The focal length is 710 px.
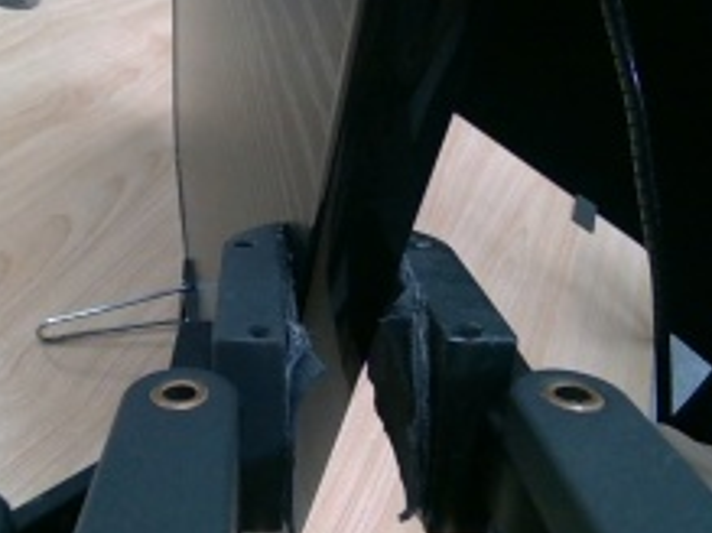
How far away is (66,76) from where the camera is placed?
416 mm

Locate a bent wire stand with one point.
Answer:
(105, 320)

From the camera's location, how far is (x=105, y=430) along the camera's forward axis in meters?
0.279

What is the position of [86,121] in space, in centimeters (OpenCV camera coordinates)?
(-15.9, -8.5, 39.8)

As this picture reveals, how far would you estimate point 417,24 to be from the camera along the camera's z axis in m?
0.074

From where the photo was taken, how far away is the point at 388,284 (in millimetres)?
94

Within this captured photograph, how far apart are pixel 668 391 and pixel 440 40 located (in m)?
0.494

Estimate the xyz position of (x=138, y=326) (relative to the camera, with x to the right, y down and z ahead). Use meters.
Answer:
(-0.104, 0.029, 0.324)

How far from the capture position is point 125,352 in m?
0.311

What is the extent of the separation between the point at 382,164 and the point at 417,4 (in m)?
0.018

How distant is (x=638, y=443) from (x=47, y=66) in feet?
1.408

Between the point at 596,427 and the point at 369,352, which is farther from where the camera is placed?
the point at 369,352

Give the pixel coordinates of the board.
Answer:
(264, 66)

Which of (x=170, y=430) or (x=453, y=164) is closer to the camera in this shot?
(x=170, y=430)

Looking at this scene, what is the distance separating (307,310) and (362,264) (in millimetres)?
11

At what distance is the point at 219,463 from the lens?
2.46 inches

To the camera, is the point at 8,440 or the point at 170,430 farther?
the point at 8,440

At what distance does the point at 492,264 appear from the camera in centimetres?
51.5

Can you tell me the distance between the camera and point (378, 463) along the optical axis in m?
0.347
